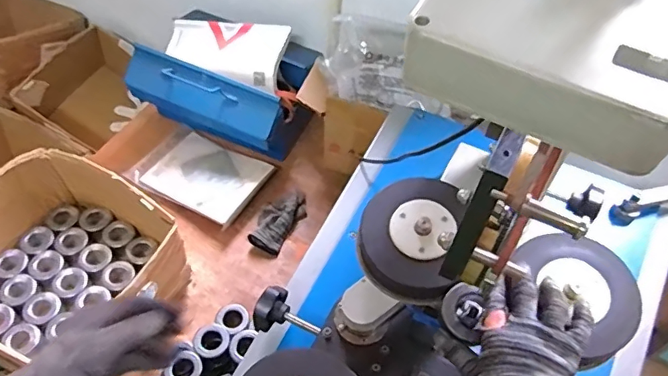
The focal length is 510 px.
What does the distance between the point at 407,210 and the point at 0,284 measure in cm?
77.6

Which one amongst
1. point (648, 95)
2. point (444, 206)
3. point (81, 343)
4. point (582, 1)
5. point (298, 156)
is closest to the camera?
point (648, 95)

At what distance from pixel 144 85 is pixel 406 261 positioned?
0.756 m

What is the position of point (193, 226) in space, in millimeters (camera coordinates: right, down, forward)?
(-297, 82, 1054)

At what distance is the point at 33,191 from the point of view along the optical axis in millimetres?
935

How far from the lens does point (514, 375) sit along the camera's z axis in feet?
1.406

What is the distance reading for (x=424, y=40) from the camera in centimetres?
21.1

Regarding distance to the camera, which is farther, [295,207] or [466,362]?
[295,207]

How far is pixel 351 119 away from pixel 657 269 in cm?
59.0

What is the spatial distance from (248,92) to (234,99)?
0.103 ft

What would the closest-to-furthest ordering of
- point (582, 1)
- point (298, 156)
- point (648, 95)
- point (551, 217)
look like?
point (648, 95), point (582, 1), point (551, 217), point (298, 156)

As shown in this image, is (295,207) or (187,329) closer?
(187,329)

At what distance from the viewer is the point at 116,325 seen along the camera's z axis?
0.410 metres

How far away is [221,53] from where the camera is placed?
3.598 ft

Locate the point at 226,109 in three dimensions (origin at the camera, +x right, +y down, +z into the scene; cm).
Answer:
(-21.8, -15.5, 103.8)

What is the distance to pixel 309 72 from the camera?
3.468ft

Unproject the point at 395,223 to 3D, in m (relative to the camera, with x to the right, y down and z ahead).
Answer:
(0.067, 0.039, 0.549)

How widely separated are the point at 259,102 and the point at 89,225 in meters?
0.417

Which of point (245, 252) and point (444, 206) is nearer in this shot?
point (444, 206)

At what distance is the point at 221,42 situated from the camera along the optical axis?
1106 millimetres

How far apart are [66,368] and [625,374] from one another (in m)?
0.670

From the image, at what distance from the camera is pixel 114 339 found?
402mm

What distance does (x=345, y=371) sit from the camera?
471 millimetres
